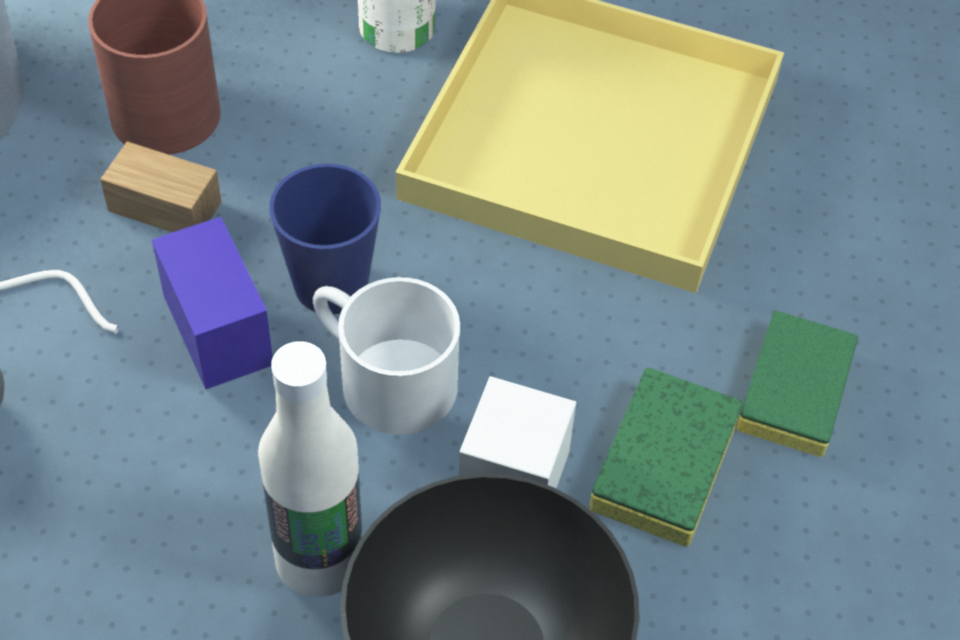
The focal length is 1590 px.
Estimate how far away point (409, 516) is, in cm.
104.2
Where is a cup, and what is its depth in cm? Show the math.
Position in the image: (326, 219)
Edges: (311, 165), (353, 294)
Span in the image = sqrt((353 - 311)^2 + (294 - 165)^2) = 136 px
Actual span ≈ 9.9 cm
Distance from the camera = focal length * actual span / span in the image = 1590 * 9.9 / 136 = 115.7 cm
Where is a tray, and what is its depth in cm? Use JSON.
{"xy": [594, 134], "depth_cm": 131.6}
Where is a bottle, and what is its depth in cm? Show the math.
Position in the image: (309, 477)
Edges: (261, 472), (358, 466)
Span in the image = sqrt((358 - 261)^2 + (472 - 466)^2) = 97 px
Actual span ≈ 5.8 cm
Distance from the camera = focal length * actual span / span in the image = 1590 * 5.8 / 97 = 95.1 cm
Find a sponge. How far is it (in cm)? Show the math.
Position in the image: (665, 456)
Edges: (615, 436), (716, 475)
Span in the image = sqrt((716 - 615)^2 + (475 - 436)^2) = 108 px
Actual span ≈ 7.5 cm
Distance from the camera = focal length * actual span / span in the image = 1590 * 7.5 / 108 = 110.4 cm
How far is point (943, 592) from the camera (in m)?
1.08
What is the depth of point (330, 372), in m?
1.17
